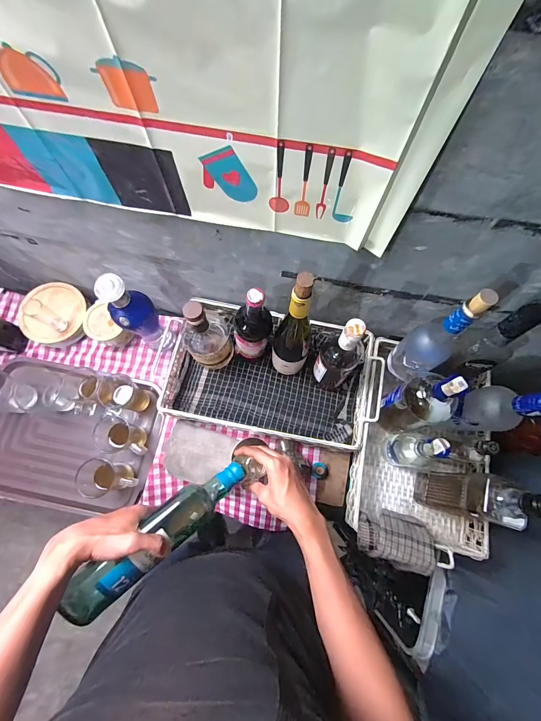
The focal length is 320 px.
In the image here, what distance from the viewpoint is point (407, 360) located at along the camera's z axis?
0.58 metres

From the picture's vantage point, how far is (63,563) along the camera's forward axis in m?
0.36

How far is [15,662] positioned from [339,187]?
2.022ft

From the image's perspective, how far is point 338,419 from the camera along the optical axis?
69.6 centimetres

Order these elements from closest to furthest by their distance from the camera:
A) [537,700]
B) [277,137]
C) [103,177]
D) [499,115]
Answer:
[499,115]
[277,137]
[103,177]
[537,700]

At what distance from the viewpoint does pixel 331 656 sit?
1.269 ft

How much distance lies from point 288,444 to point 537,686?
535 millimetres

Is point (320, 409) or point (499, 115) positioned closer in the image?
point (499, 115)

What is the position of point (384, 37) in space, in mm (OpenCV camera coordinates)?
(85, -241, 239)

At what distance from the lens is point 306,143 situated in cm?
33.3

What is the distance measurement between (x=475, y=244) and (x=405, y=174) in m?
0.15

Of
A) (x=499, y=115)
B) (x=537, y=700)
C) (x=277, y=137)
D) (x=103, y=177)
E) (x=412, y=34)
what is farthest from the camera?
(x=537, y=700)

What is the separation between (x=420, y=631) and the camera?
2.360 feet

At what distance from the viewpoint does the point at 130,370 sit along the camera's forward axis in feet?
2.55

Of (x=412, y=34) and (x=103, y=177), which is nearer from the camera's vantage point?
(x=412, y=34)

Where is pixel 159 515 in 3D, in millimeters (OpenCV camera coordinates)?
(-156, 217, 447)

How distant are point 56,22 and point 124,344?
1.987 ft

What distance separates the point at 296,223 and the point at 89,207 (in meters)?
0.32

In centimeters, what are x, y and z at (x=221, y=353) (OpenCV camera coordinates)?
(-10.1, -1.4, 65.7)

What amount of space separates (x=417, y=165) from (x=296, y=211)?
0.491 feet

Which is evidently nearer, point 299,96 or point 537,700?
point 299,96

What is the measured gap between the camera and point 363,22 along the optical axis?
0.766ft

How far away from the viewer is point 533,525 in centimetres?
59.0
